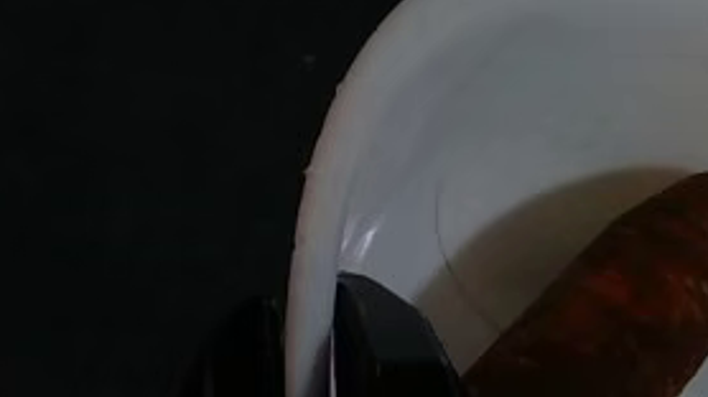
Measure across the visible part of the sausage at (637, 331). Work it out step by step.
Physical size ≈ 2.2 cm
Endpoints: (569, 266), (688, 381)
Apparent size = √((688 - 569)² + (381 - 266)²) = 165 px
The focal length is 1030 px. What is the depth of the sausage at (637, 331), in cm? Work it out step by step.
Depth = focal length · physical size / apparent size = 1030 · 2.2 / 165 = 13.7 cm
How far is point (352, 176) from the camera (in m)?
0.104
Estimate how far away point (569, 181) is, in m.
0.159
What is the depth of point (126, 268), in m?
0.610
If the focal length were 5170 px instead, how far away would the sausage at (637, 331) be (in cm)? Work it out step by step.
Depth = focal length · physical size / apparent size = 5170 · 2.2 / 165 = 68.9 cm
